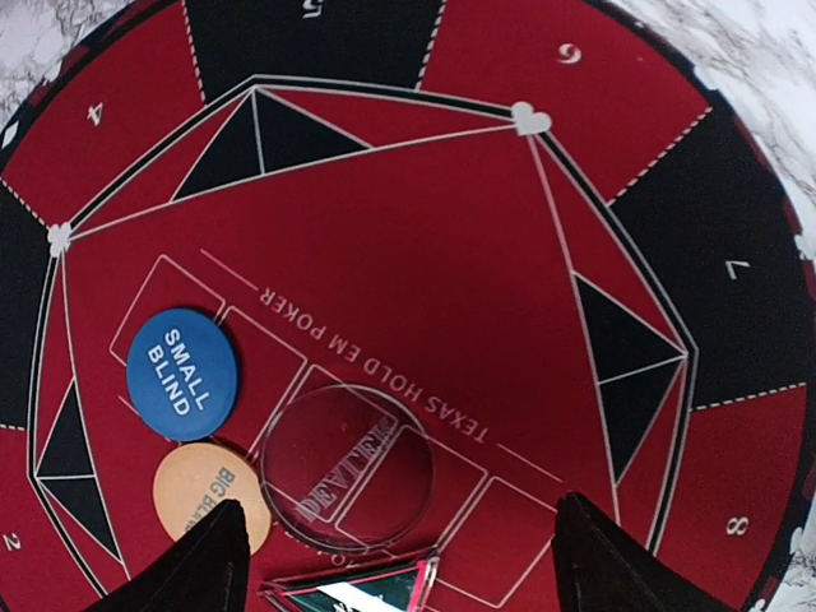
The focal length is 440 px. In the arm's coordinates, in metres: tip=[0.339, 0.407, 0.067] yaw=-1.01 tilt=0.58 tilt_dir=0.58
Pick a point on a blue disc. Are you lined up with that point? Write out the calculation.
Blue disc: at (182, 366)
Spot straight below the gripper: (403, 472)
Error right in the picture ≈ -0.080 m
Error up in the picture ≈ 0.037 m
Picture right, in the arm's axes = (cos(yaw), sin(yaw)) = (cos(-1.01), sin(-1.01)) = (0.532, -0.847)
Picture up, in the arm's axes = (-sin(yaw), cos(yaw)) = (0.847, 0.532)
Move = error right × picture right + error up × picture up = -0.080 × (0.532, -0.847) + 0.037 × (0.847, 0.532) = (-0.011, 0.087) m
Target = tip + move = (0.339, 0.407) + (-0.011, 0.087) = (0.328, 0.494) m
Distance to move = √((-0.011)² + 0.087²) = 0.088 m
Lined up (within 0.02 m)? 0.088 ≥ 0.02, so no
